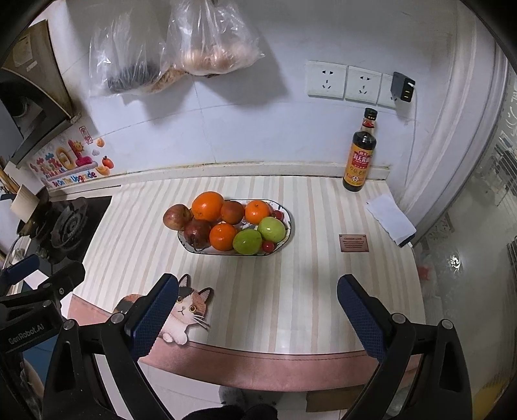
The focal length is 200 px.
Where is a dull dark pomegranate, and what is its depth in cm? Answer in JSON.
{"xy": [197, 233], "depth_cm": 41.8}
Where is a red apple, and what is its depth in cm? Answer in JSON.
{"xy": [176, 216], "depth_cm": 42.4}
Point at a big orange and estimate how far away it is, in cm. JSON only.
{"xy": [207, 205], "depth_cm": 44.9}
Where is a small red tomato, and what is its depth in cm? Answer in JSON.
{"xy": [268, 246], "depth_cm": 41.1}
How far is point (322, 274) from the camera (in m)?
0.404
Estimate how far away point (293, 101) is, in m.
0.408
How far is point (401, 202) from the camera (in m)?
0.495
